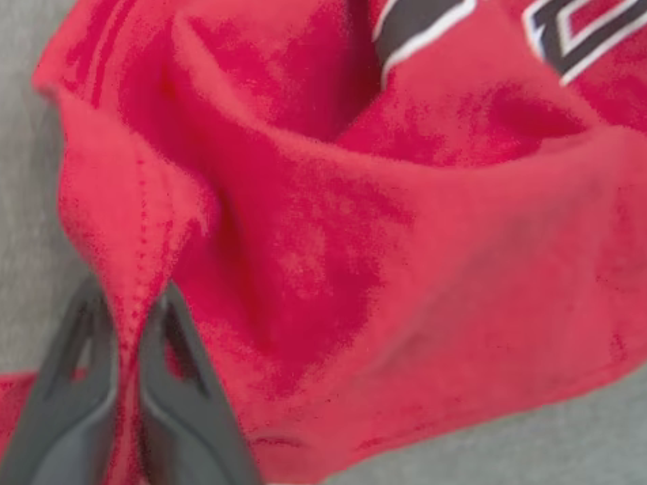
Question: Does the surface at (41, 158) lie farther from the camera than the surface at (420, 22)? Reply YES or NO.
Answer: NO

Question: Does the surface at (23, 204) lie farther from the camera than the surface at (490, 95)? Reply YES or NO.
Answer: NO

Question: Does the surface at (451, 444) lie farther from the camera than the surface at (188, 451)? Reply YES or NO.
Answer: YES

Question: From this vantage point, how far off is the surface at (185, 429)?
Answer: ~7.4 cm

